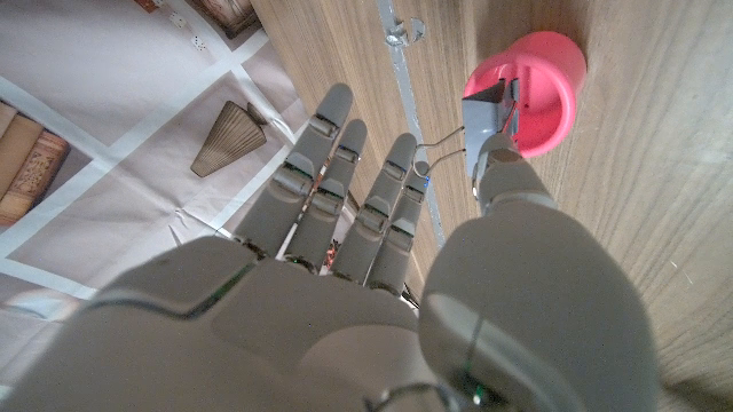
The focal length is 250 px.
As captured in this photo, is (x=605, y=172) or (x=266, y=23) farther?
(x=266, y=23)

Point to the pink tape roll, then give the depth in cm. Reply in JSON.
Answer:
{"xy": [549, 96], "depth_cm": 17.9}

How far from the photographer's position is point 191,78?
36.1 centimetres

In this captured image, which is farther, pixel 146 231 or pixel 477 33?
pixel 146 231

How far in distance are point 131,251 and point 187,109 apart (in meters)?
0.208

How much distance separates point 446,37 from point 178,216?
0.429 metres

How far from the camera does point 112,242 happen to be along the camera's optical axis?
354 mm

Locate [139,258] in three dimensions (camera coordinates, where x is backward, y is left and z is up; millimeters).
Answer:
(-379, 345, -59)

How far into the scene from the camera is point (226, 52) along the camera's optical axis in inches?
14.69

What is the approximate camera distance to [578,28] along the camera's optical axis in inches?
5.96

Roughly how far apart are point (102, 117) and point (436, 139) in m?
0.412

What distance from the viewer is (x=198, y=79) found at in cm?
36.7

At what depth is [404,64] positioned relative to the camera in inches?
10.06

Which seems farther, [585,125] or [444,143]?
[444,143]

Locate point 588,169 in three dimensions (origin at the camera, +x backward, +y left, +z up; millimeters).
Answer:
(-201, -172, 33)

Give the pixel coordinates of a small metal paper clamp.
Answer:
(489,110)

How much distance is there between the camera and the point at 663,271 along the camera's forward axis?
0.214 m

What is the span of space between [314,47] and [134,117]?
25.2cm

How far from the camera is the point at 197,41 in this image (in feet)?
1.145
